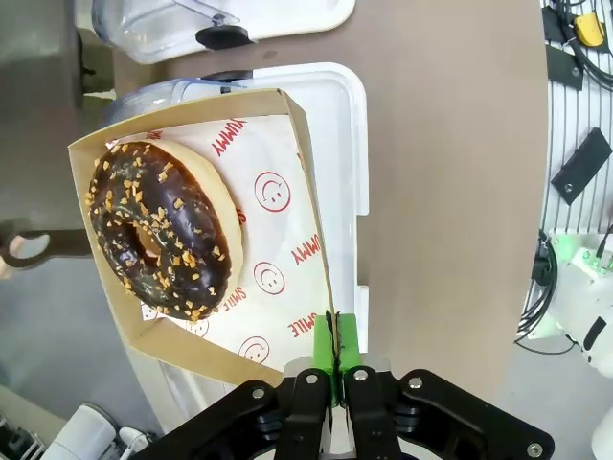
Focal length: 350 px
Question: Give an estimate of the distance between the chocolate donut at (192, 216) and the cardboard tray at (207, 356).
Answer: The distance is about 92 millimeters.

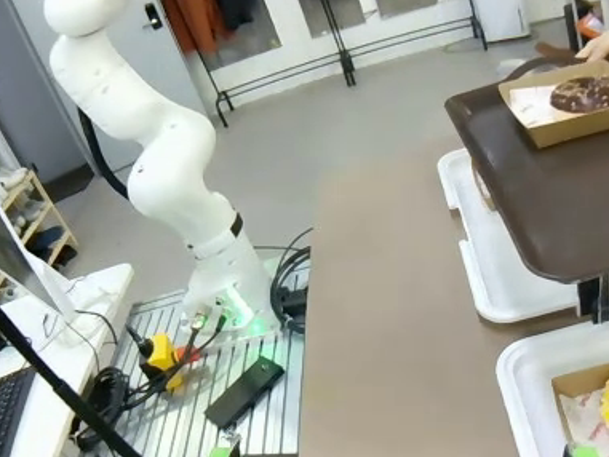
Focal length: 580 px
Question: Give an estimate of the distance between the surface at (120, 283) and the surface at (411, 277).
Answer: The distance is about 764 millimeters.

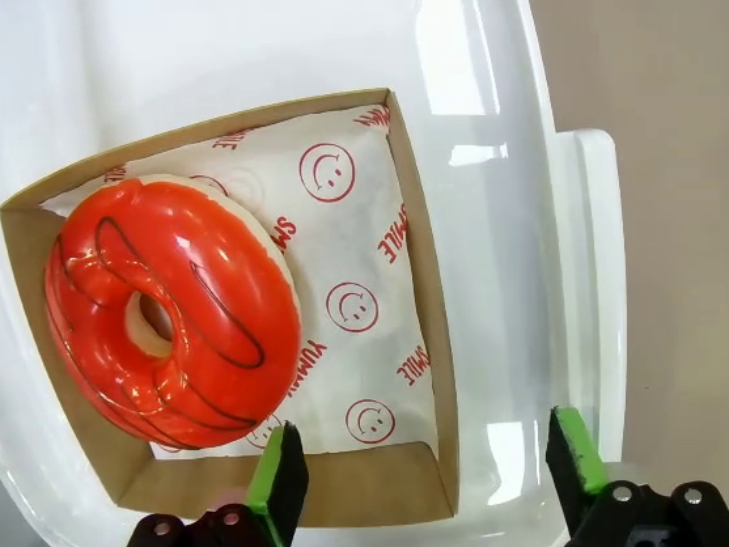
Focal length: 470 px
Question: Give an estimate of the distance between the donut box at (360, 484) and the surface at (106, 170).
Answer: The distance is about 138 millimeters.

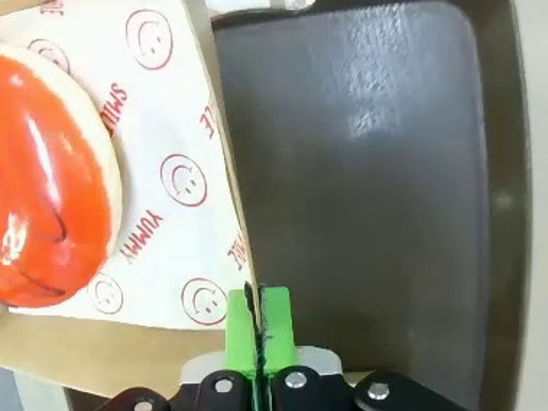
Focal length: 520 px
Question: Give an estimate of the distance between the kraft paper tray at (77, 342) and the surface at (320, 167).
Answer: The distance is about 159 millimeters.

